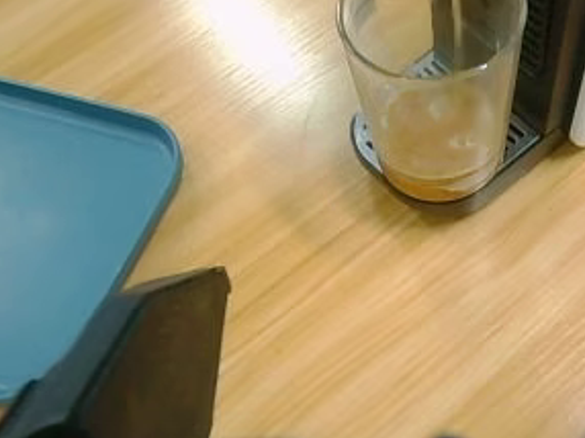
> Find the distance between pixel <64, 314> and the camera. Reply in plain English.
The depth is 33 cm.
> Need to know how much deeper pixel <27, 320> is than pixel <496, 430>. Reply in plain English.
Pixel <27, 320> is farther by 9 cm.
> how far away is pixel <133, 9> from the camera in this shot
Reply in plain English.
Looks like 45 cm.
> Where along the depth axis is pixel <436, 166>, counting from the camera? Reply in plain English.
Around 28 cm.
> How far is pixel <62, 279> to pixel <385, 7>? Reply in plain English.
Approximately 21 cm.
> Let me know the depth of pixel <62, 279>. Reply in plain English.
Approximately 34 cm.
